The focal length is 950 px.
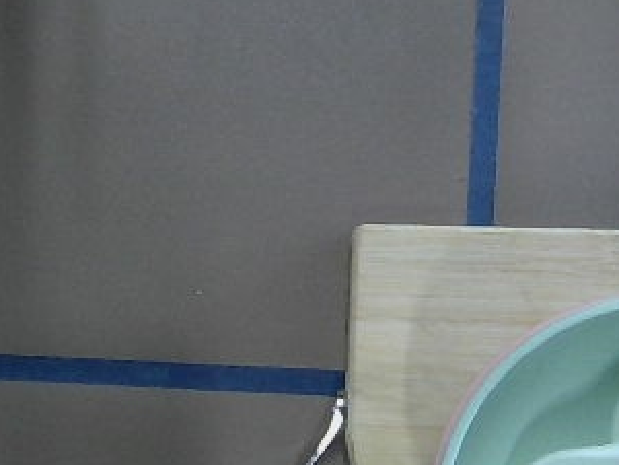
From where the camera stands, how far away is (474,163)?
37.0 centimetres

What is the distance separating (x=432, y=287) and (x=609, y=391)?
0.069m

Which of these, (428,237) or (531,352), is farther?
(428,237)

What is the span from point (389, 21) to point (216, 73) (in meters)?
0.069

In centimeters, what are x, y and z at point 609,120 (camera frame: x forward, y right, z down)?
(37.3, 11.2, -4.2)

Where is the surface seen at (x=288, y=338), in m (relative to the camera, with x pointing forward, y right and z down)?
(0.361, -0.008, 0.040)

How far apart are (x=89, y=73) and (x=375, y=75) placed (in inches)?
4.35

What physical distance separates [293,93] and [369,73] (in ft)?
0.099

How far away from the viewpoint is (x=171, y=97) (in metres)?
0.368

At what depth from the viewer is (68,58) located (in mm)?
368

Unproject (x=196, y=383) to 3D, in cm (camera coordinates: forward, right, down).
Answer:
(35.9, -4.3, 5.8)

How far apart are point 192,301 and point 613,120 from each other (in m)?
0.173

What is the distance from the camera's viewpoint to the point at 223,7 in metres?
0.372

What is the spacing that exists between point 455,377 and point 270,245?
84mm

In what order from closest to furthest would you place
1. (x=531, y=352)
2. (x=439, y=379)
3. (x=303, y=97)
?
(x=531, y=352)
(x=439, y=379)
(x=303, y=97)

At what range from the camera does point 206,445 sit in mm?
357

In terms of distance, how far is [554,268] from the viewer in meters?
0.352

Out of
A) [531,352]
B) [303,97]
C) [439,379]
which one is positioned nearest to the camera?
[531,352]

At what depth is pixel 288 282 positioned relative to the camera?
363mm

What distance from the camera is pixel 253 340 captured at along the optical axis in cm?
36.1

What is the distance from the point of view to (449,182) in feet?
1.210

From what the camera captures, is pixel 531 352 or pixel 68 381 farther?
pixel 68 381

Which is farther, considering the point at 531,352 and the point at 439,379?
the point at 439,379
